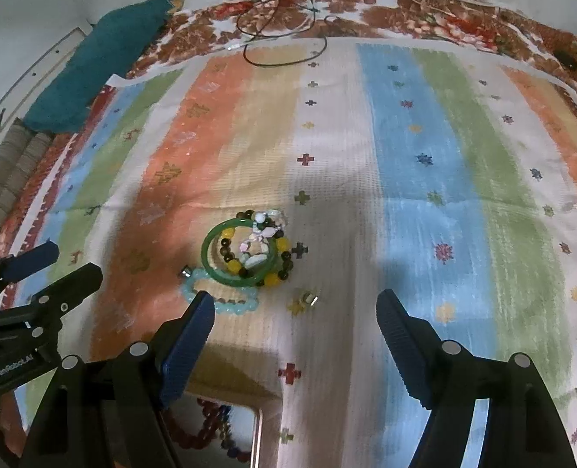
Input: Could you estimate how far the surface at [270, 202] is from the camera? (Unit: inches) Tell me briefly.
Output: The surface at [270, 202] has a depth from the camera of 11.2in.
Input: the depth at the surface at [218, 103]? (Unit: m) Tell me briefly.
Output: In camera coordinates, the surface at [218, 103] has a depth of 0.394m.
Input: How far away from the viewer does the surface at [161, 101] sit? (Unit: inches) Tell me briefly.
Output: The surface at [161, 101] appears at a camera distance of 17.4in.
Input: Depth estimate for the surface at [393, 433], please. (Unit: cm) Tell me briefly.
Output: The distance between the lens and the surface at [393, 433] is 15.9cm.
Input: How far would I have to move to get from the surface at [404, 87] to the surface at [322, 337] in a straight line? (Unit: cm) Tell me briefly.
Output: The segment joining the surface at [404, 87] and the surface at [322, 337] has a length of 37.9cm.
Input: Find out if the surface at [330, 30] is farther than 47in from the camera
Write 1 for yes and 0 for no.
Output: 0
